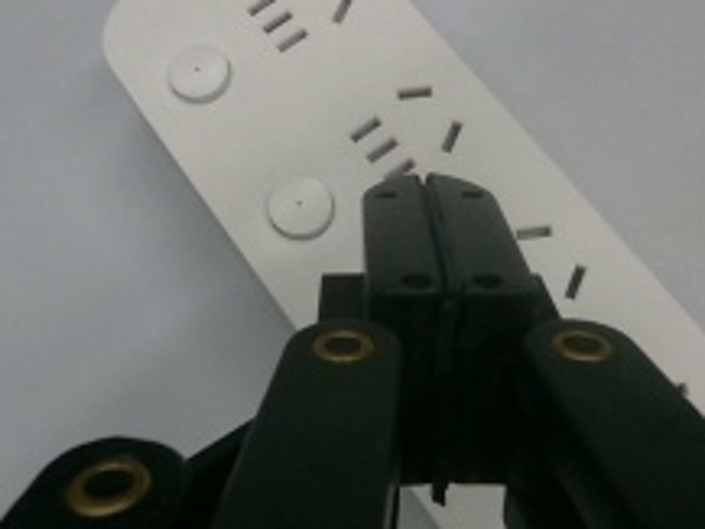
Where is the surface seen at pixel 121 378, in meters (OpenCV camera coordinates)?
(-0.059, 0.029, 0.181)

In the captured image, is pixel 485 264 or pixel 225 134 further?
pixel 225 134

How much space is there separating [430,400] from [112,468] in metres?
0.038

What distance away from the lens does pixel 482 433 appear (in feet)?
0.283

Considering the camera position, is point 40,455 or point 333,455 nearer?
point 333,455

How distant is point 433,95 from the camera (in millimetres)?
161

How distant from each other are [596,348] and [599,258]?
0.249ft

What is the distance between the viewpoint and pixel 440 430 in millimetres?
86

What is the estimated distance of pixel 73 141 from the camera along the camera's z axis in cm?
20.0

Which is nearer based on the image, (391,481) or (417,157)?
(391,481)

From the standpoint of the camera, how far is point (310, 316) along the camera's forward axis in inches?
5.90

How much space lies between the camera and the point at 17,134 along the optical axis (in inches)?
7.94

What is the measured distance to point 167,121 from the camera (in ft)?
0.541

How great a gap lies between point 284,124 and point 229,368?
6.3 centimetres

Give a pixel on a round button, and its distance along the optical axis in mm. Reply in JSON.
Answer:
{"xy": [297, 206], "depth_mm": 155}

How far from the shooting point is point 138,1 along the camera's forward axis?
0.174 meters

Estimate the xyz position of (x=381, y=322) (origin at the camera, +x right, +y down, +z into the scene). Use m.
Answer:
(0.004, 0.007, 0.085)

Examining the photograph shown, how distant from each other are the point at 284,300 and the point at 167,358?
47 mm
